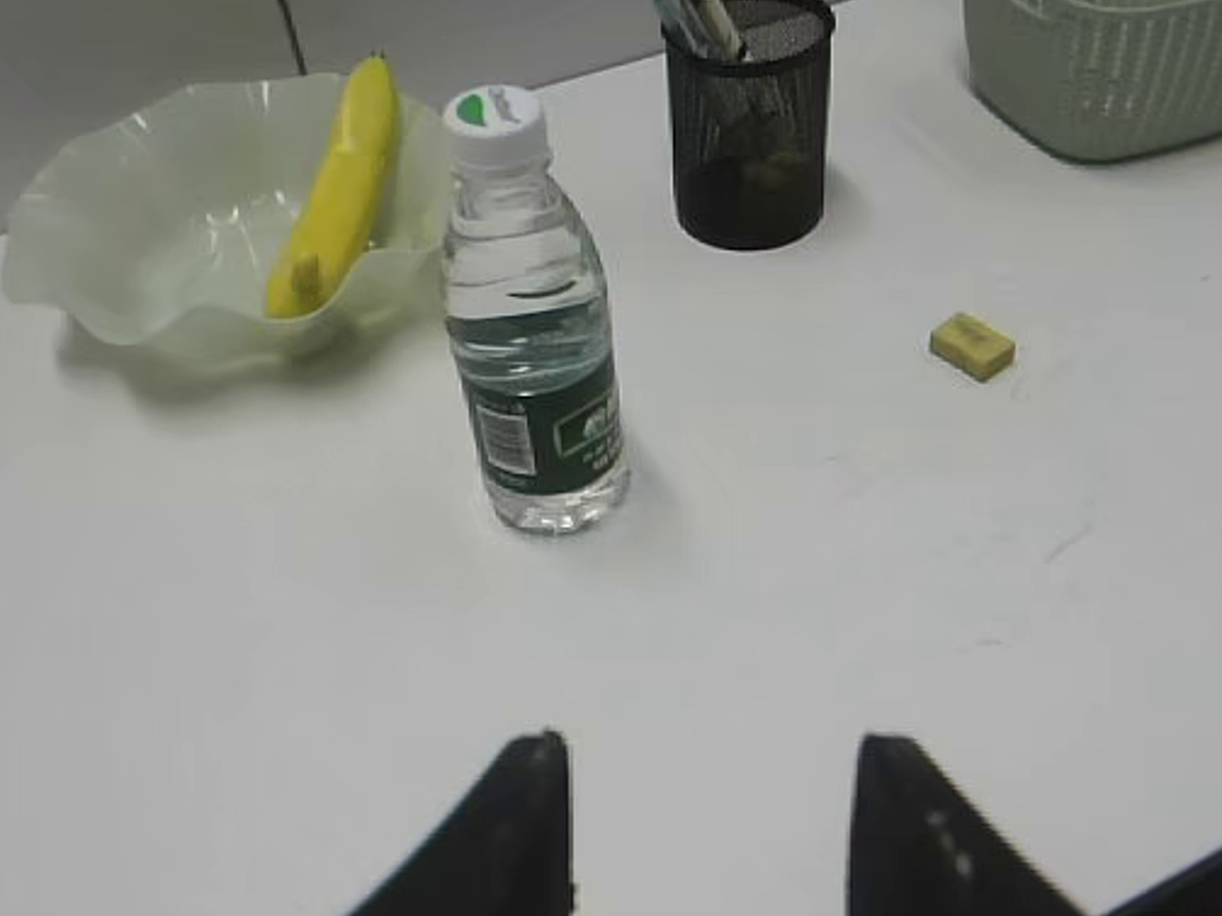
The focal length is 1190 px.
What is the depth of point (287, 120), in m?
0.63
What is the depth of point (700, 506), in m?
0.48
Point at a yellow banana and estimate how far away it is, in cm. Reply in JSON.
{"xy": [326, 241], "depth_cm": 54.8}
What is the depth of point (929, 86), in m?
0.70
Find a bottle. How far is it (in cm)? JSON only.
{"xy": [521, 263], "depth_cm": 38.9}
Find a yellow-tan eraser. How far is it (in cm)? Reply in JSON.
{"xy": [968, 343], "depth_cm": 52.5}
